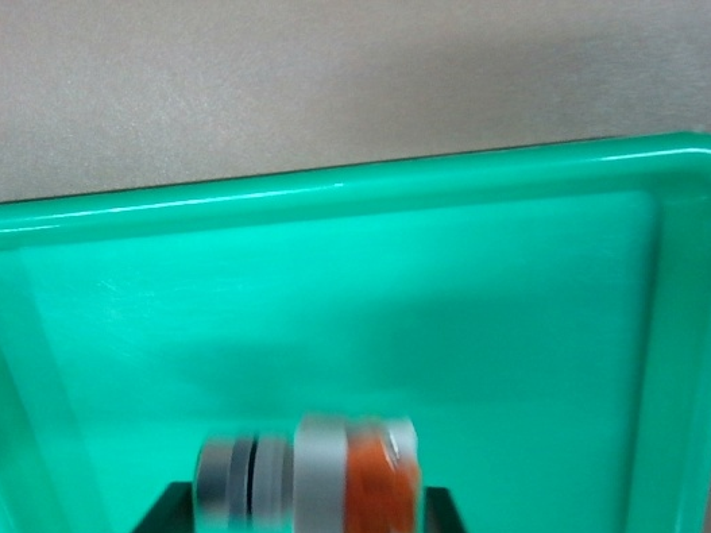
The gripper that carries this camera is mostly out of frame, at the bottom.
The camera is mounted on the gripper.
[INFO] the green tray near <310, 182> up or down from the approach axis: up
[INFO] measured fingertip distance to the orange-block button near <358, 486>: 3 cm
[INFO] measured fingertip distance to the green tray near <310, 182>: 12 cm
